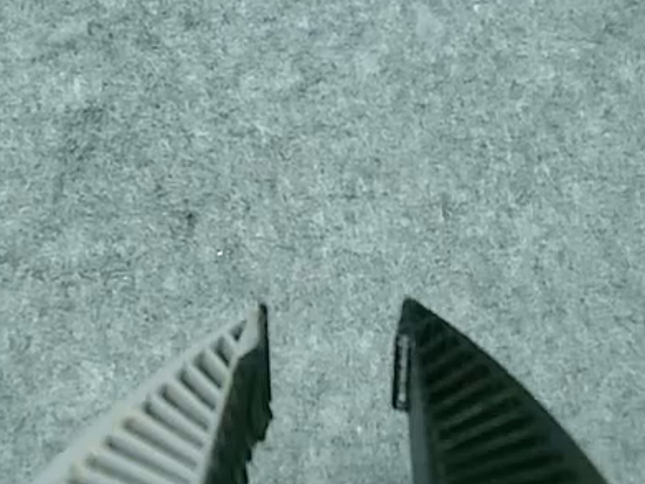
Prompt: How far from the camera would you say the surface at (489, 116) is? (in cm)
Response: 24.9 cm

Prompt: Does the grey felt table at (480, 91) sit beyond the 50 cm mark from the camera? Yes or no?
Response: no

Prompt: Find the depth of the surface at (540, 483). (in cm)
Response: 8.8 cm

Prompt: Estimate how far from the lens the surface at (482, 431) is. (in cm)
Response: 9.7 cm

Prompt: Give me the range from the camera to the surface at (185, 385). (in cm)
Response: 10.9 cm

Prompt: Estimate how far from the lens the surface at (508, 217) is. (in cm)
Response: 23.9 cm

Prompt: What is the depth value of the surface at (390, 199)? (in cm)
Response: 23.7 cm

